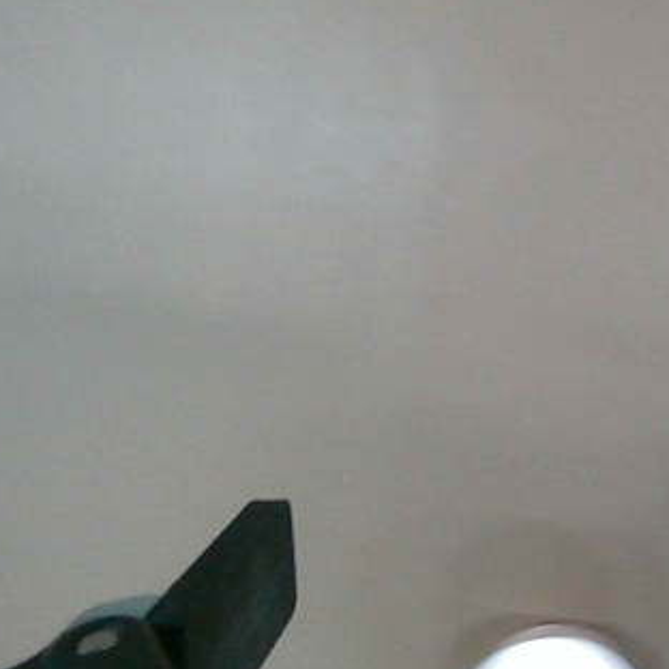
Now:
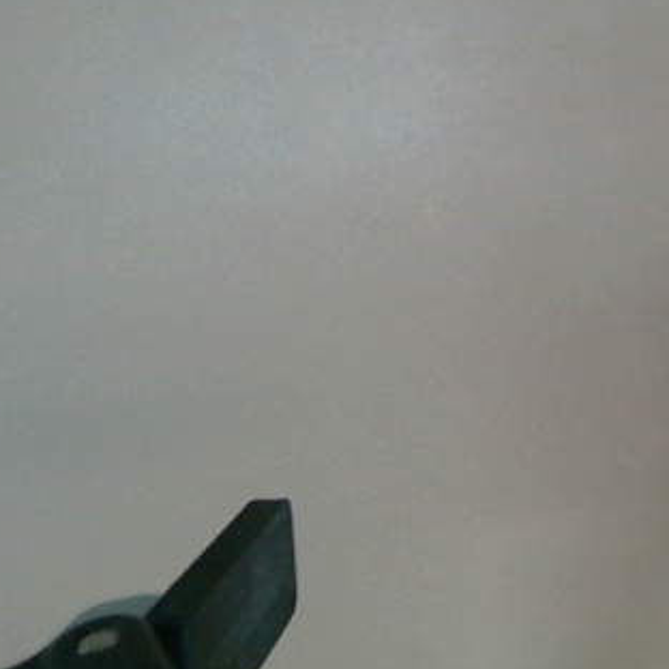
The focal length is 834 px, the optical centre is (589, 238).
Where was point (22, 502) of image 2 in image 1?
out of view
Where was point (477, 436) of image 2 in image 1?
[184, 540]
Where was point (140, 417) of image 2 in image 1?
out of view
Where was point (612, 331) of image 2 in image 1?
[352, 470]
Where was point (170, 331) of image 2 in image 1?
out of view
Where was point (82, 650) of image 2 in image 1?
on the gripper
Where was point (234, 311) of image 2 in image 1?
out of view
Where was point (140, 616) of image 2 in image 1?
on the gripper
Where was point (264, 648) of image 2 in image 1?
on the gripper
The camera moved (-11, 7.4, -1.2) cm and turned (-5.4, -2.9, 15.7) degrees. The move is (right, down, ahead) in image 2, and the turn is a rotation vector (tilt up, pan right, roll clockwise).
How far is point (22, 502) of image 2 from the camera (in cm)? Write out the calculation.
In image 1: out of view, so can't triangulate
Depth: about 64.7 cm
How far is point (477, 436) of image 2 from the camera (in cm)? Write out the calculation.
In image 1: (184, 540)
Lens distortion: small
Without the rotation = (184, 540) rotated by (5.4, 2.9, -15.7) degrees = (327, 536)
Parallax in x = 327 - 477 = -150 px
Pixels from centre = 327 - 589 = -262 px
Depth = (focal length * move right - pixels from centre * move ahead) / parallax = (834 * (-11) - (-262) * (-1.2)) / (-150) = (-9174 - 314.4) / (-150) = -9488.4 / (-150) = 63.3 cm
